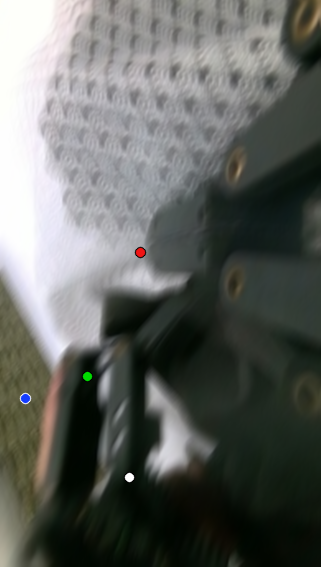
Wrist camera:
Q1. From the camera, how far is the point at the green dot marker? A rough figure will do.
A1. Roughly 16 centimetres.

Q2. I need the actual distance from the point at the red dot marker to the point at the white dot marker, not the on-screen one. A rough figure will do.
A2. Roughly 8 centimetres.

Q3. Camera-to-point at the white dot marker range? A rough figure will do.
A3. Roughly 12 centimetres.

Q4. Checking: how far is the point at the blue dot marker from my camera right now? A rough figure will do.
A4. Roughly 32 centimetres.

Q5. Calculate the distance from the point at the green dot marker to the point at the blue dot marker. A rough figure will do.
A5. Roughly 19 centimetres.

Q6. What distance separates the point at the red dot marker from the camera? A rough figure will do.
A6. Roughly 13 centimetres.

